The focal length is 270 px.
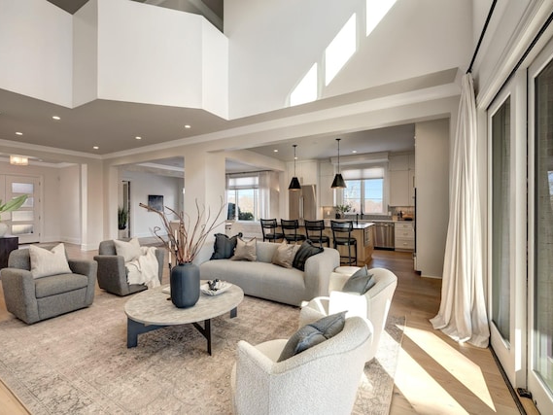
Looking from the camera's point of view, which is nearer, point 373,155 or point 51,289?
point 51,289

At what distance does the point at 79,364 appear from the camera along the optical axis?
2252 millimetres

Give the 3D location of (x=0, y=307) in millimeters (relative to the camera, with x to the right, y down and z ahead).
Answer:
(-3721, 1348, 3559)

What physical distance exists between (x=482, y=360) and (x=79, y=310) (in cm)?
446

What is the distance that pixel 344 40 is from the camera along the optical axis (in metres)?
3.73

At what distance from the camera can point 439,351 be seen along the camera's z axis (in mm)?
2573

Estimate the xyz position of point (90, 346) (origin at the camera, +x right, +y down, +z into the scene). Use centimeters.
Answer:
(-177, 133, 254)

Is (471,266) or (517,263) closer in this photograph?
(517,263)

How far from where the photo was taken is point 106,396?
1900mm

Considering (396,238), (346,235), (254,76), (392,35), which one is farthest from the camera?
(396,238)

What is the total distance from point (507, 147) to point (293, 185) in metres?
5.19

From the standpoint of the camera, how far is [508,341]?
7.56 feet

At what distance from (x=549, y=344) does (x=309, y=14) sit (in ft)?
14.8

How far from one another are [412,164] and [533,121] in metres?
6.47

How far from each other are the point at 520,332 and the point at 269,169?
25.7 ft

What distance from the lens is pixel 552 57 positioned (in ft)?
5.59

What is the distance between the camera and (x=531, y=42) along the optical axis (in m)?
1.76

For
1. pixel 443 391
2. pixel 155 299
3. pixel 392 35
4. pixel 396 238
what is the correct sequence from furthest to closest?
pixel 396 238 → pixel 392 35 → pixel 155 299 → pixel 443 391

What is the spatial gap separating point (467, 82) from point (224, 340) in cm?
370

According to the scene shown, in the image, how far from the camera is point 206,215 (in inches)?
233

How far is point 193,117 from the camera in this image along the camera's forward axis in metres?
4.71

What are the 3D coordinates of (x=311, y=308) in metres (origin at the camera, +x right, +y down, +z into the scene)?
(0.26, 0.76, 2.05)
